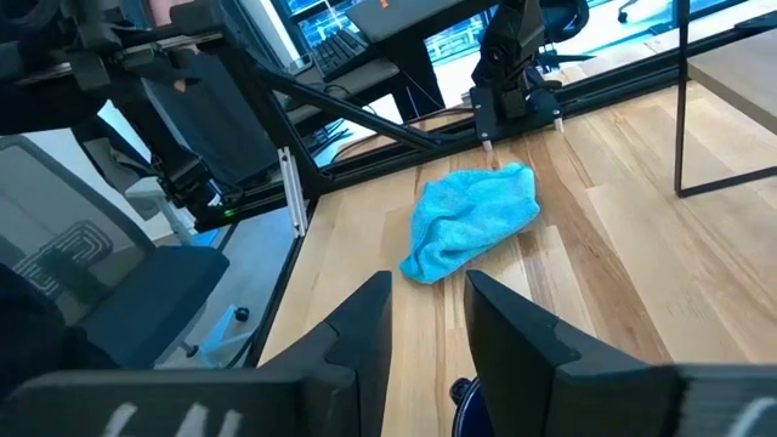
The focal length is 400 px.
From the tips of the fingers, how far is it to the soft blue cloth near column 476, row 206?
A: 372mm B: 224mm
A

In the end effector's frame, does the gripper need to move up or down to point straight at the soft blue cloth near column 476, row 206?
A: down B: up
A

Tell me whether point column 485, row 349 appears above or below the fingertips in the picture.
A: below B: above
A

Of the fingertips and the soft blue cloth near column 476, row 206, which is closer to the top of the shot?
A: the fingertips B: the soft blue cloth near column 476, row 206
B

